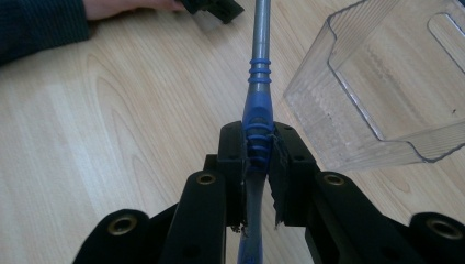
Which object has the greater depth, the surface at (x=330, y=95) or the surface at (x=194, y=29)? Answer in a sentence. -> That's the surface at (x=194, y=29).
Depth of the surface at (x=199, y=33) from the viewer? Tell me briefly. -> Approximately 26.6 centimeters.
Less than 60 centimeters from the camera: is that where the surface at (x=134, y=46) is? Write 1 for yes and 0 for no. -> 1
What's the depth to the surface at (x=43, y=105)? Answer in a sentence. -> The depth is 22.1 centimeters.
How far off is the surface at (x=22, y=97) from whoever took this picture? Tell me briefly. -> Looks like 22.1 centimeters.
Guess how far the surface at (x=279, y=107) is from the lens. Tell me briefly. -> 25.1 centimeters, roughly.
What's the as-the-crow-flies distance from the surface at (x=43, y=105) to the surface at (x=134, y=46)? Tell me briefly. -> Approximately 10.2 centimeters.
